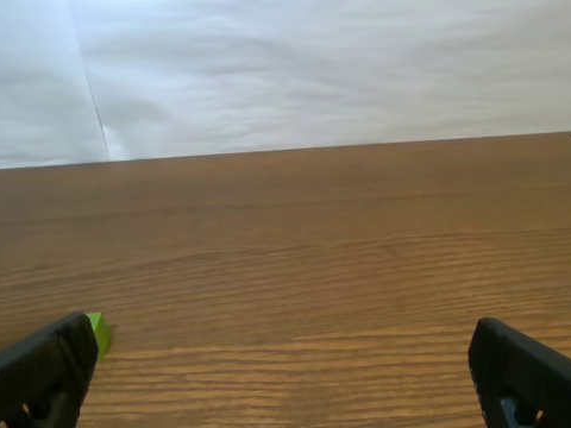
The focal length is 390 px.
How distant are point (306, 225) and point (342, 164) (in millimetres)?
167

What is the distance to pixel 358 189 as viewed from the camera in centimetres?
51.1

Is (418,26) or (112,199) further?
(418,26)

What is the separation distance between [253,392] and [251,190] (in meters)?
0.294

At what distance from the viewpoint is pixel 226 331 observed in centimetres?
31.8

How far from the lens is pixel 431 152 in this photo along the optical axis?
23.64 inches

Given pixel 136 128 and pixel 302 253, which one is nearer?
pixel 302 253

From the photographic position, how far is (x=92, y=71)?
1.793 feet

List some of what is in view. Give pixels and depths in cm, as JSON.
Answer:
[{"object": "white wall", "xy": [378, 58], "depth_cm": 56.4}]

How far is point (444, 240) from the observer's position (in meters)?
0.411

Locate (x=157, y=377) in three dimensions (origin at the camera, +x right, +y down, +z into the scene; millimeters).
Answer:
(-94, 121, 283)

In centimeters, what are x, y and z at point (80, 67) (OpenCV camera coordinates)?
(-28.8, -20.6, 54.1)

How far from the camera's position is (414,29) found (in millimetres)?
546

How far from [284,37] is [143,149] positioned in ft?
0.905

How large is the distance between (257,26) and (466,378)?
0.483 meters

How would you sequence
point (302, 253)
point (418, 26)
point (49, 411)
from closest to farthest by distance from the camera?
point (49, 411) → point (302, 253) → point (418, 26)

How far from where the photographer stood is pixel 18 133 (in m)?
0.585

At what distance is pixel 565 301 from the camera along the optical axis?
333mm
